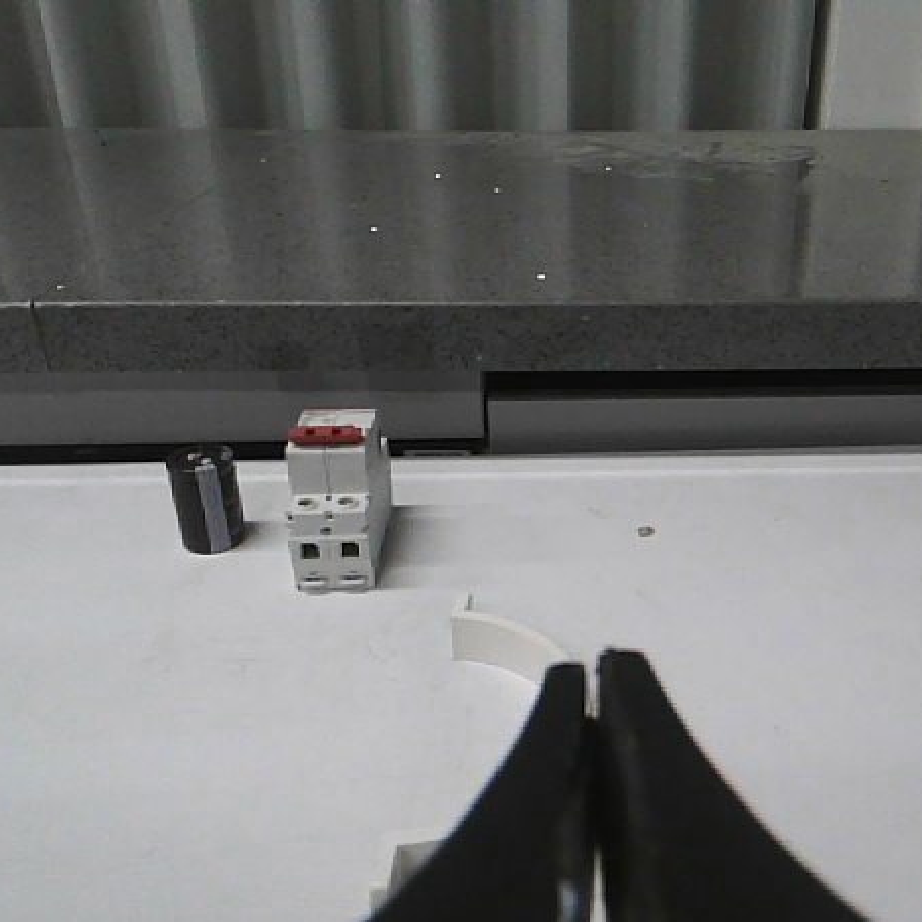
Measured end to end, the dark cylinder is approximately 5.2cm.
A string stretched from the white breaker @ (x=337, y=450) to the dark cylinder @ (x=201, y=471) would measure 7.6cm.
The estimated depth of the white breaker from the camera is 43.6cm.
